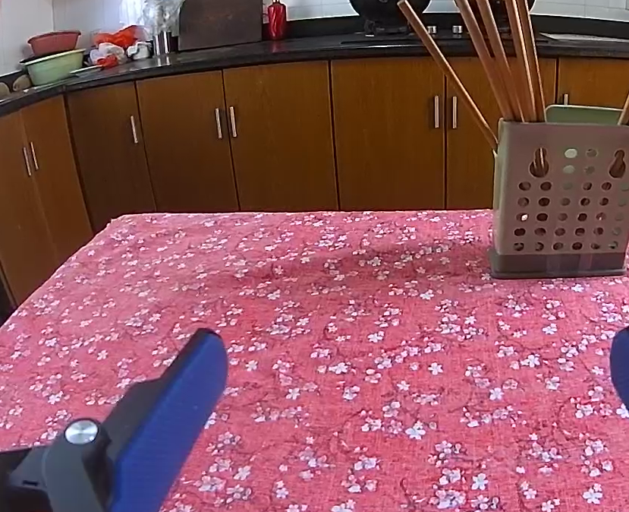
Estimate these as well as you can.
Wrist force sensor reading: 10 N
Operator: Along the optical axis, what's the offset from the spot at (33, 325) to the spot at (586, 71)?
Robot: 865 millimetres
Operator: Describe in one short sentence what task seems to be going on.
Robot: The gripper seems to be working at a kitchen table, possibly about to handle the chopsticks or their holder.
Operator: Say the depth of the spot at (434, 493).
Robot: 215 millimetres
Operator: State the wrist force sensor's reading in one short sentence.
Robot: The wrist force sensor reads 10 N.
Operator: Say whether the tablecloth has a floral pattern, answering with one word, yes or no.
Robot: Yes
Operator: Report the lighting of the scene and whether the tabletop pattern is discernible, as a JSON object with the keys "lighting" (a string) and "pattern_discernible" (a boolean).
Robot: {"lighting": "bright", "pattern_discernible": true}
